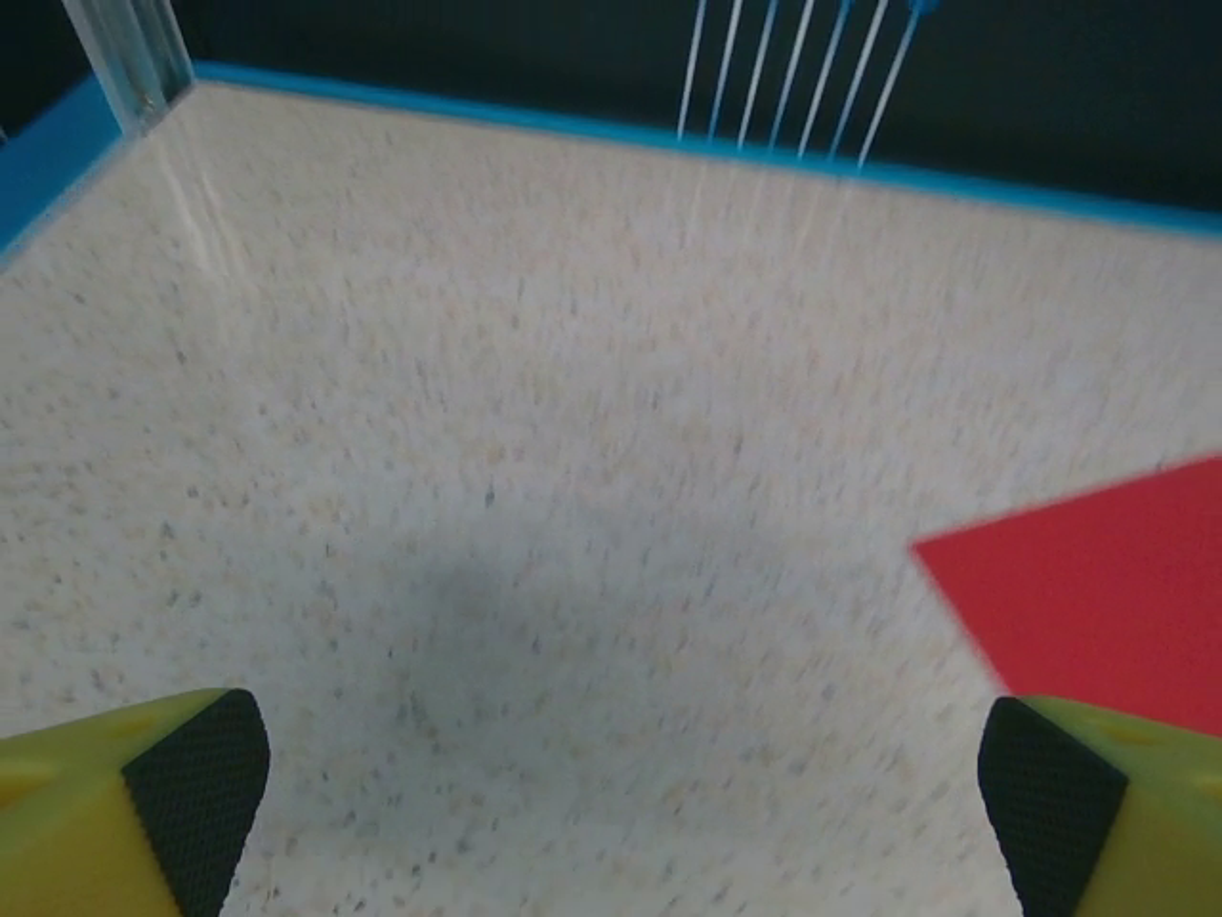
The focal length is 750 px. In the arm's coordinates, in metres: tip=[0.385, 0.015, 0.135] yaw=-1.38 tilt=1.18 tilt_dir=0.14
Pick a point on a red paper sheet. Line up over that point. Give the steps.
Red paper sheet: pixel (1089, 597)
Where the gripper would land: (560, 902)
Gap right in the image ≈ 0.179 m
Gap up in the image ≈ 0.097 m
Image right, in the arm's axes = (cos(yaw), sin(yaw)) = (cos(-1.38), sin(-1.38)) = (0.190, -0.982)
Image up, in the arm's axes = (-sin(yaw), cos(yaw)) = (0.982, 0.190)
Move = gap right × image right + gap up × image up = 0.179 × (0.190, -0.982) + 0.097 × (0.982, 0.190) = (0.129, -0.157) m
Target = tip + move = (0.385, 0.015) + (0.129, -0.157) = (0.514, -0.142) m
Distance to move = √(0.129² + (-0.157)²) = 0.203 m
Lined up already (within 0.02 m)? 0.203 ≥ 0.02, so no
